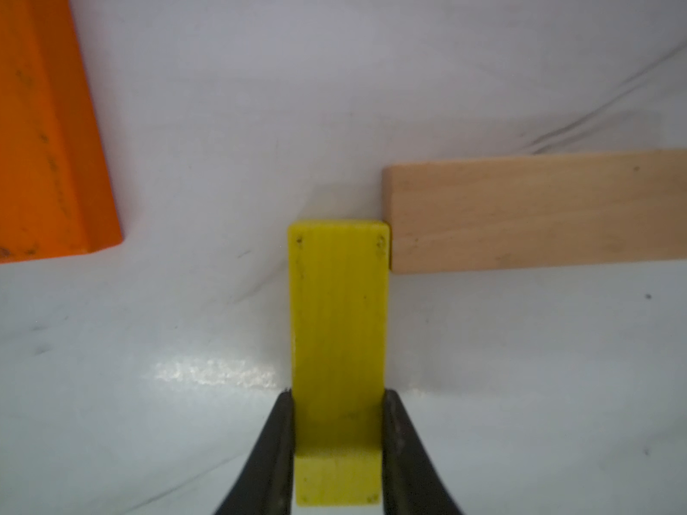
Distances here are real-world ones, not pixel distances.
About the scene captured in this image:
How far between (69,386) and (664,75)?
211 mm

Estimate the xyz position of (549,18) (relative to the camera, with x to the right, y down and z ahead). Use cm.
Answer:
(5.9, -6.4, 8.2)

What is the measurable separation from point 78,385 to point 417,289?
12.0cm

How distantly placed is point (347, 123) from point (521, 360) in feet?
0.31

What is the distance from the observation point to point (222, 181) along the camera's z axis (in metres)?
0.09

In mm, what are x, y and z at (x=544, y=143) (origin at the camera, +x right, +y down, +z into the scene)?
(62, -33, 89)

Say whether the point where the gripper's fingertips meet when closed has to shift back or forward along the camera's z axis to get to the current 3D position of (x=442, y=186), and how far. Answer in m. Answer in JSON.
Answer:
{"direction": "back", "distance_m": 0.020}

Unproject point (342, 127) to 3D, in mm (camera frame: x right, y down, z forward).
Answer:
(0, -36, 85)

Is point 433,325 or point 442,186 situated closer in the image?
point 442,186

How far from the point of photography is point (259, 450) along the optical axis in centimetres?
7.3

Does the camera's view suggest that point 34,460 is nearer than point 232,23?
No

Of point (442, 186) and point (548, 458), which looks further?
point (548, 458)

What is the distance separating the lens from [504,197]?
0.259 ft

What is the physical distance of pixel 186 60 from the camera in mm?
78

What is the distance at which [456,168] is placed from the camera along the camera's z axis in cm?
7.6

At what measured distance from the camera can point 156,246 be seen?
0.09m

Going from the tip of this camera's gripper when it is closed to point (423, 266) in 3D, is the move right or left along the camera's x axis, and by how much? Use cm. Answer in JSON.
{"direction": "right", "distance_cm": 2.5}

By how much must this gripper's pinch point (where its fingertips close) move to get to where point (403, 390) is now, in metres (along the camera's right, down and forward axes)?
(0.023, -0.004, 0.007)

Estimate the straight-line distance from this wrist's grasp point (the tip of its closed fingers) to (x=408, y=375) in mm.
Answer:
27

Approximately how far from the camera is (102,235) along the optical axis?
0.260ft

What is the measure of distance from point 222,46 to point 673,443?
20.2cm

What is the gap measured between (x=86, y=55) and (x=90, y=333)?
3.11 inches

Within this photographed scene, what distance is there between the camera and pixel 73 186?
7.2 centimetres

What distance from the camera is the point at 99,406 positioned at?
0.326 feet
